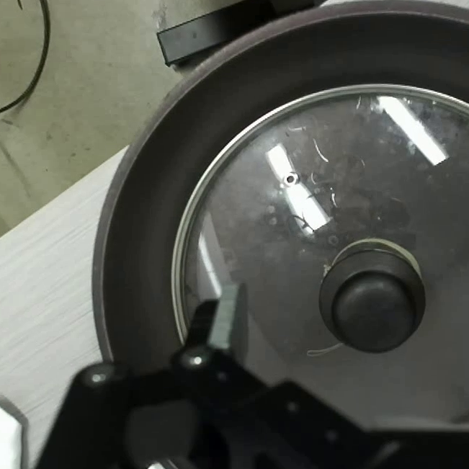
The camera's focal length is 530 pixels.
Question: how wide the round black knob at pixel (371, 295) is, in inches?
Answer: 2.2

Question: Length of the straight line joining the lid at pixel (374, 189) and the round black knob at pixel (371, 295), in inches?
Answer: 3.5

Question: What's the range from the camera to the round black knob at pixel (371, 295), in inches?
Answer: 10.8

